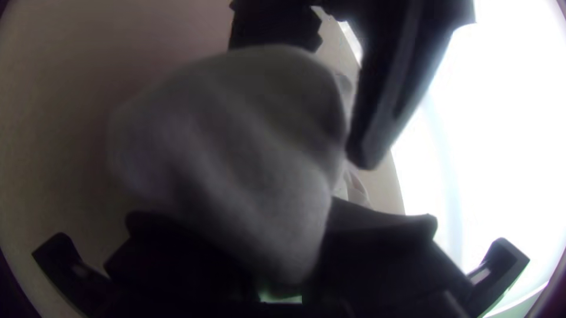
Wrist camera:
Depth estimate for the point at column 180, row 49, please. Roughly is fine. approximately 13 cm
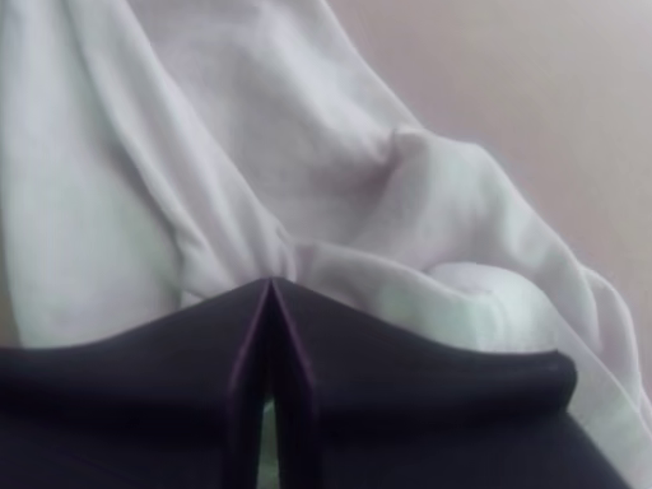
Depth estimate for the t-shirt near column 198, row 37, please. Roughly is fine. approximately 12 cm
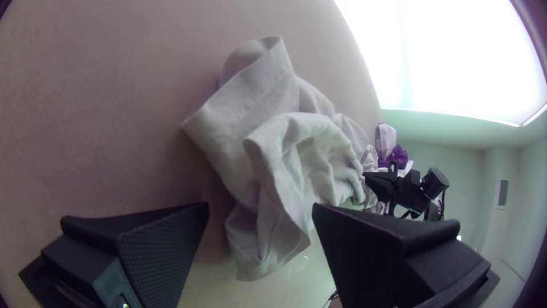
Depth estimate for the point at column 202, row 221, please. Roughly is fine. approximately 10 cm
